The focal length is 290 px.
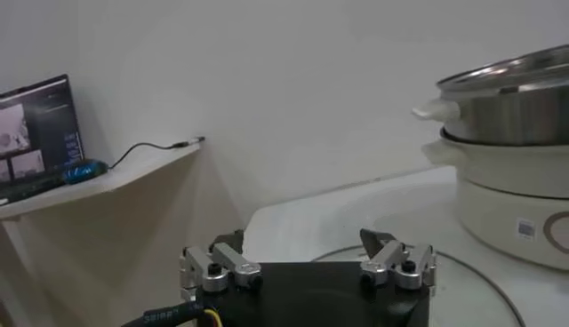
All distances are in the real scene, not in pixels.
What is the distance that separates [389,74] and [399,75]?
0.023 metres

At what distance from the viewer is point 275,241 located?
1.841 feet

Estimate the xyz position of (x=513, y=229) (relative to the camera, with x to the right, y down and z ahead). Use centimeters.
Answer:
(26.0, 7.3, 33.2)

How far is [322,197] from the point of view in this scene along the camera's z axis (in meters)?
0.721

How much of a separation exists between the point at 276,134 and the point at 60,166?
0.573 metres

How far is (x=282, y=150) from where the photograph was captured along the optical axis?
2.438 feet

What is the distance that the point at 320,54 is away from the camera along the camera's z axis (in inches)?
26.66

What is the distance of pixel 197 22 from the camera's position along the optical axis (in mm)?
694

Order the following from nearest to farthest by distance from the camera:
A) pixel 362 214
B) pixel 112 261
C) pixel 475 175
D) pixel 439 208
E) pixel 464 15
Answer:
pixel 475 175
pixel 439 208
pixel 362 214
pixel 464 15
pixel 112 261

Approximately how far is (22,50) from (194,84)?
0.477 m

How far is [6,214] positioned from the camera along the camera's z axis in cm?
48.4

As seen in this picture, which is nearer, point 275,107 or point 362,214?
point 362,214

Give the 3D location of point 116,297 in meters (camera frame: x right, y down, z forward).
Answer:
(-0.540, 0.414, 0.916)

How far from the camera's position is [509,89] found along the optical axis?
0.955 feet

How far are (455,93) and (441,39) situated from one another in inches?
14.47

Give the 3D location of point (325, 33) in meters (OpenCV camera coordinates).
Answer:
(0.088, -0.304, 0.665)

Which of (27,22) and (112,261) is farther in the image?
(112,261)

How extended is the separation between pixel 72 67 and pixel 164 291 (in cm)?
68.4

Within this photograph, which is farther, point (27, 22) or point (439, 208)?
point (27, 22)

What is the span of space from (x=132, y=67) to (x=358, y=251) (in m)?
0.698

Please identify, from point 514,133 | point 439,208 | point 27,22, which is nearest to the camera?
point 514,133

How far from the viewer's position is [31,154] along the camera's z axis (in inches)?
30.38

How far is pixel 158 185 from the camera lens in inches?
31.74
